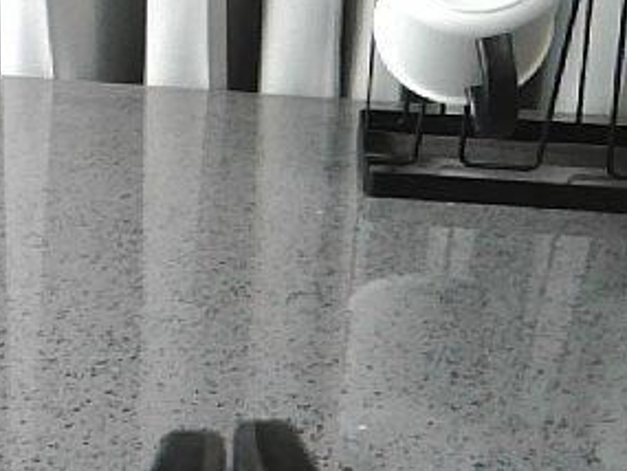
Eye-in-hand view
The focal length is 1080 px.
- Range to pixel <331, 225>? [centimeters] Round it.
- 53 cm
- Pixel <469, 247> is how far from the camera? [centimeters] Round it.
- 52 cm
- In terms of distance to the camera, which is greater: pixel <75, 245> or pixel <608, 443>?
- pixel <75, 245>
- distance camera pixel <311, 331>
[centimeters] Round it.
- 42 cm
